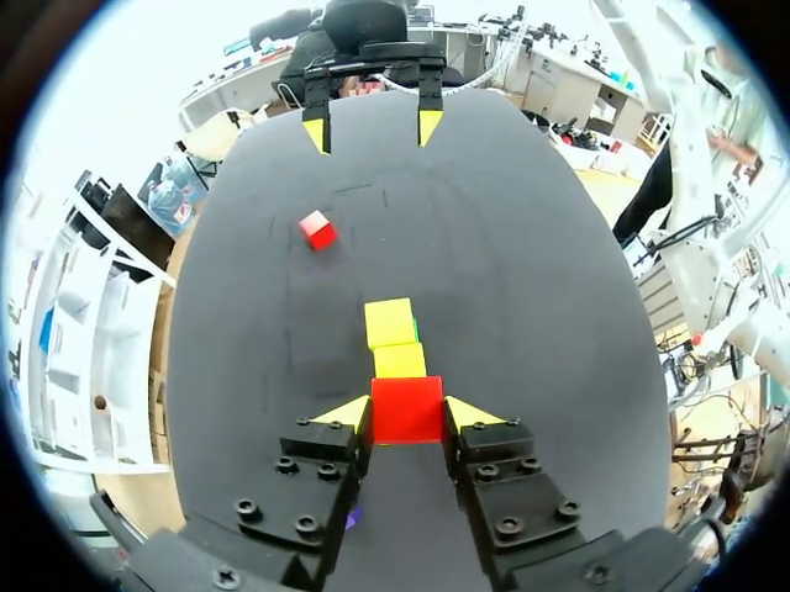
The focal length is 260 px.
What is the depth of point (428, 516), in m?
0.185
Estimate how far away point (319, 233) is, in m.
0.280
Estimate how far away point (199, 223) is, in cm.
33.9
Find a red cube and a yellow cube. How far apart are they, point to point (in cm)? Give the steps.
Red cube: pixel (319, 231), depth ≈ 27.7 cm
Yellow cube: pixel (396, 360), depth ≈ 15.8 cm
Offset in the image plane ≈ 15.0 cm
Depth offset = 27.7 - 15.8 = 11.9 cm
Total distance = √(offset in the image plane² + depth offset²) = √(15.0² + 11.9²) = 19.1 cm
